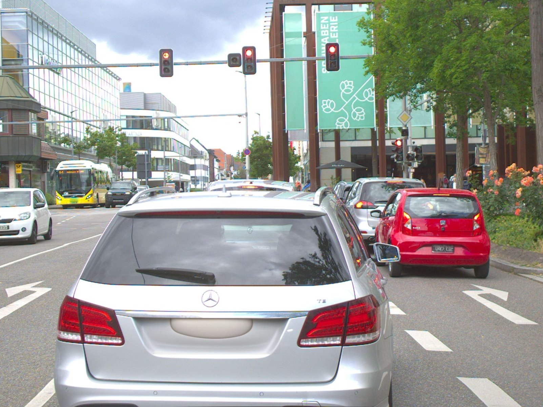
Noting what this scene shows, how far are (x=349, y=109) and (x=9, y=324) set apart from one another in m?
61.6

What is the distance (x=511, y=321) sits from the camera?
43.8 ft

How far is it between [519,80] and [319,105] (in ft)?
144

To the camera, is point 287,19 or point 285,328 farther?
point 287,19

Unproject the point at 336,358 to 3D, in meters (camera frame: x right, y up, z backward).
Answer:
(0.32, -0.75, -5.64)

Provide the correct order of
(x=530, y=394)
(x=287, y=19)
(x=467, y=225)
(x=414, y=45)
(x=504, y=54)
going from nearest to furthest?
1. (x=530, y=394)
2. (x=467, y=225)
3. (x=504, y=54)
4. (x=414, y=45)
5. (x=287, y=19)

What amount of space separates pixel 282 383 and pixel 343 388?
11.6 inches

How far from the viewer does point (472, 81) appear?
1154 inches

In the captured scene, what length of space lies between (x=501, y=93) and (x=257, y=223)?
3018 centimetres

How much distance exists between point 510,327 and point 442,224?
6060mm

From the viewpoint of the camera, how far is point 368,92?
73.0m

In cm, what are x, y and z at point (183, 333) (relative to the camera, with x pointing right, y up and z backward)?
(-43, -64, -570)

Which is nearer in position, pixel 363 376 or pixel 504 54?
pixel 363 376

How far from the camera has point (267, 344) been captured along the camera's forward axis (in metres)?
5.74

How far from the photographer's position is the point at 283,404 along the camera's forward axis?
559 cm

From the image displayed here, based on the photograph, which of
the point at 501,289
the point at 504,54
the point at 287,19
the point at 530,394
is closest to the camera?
the point at 530,394

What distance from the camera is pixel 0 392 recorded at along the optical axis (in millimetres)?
8418

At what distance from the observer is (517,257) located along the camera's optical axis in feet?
72.5

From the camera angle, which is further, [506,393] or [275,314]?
[506,393]

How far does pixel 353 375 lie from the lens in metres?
5.69

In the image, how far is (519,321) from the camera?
13301 mm

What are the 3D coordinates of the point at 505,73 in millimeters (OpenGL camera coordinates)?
(6166, 3409, -30705)

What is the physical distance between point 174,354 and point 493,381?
418 cm
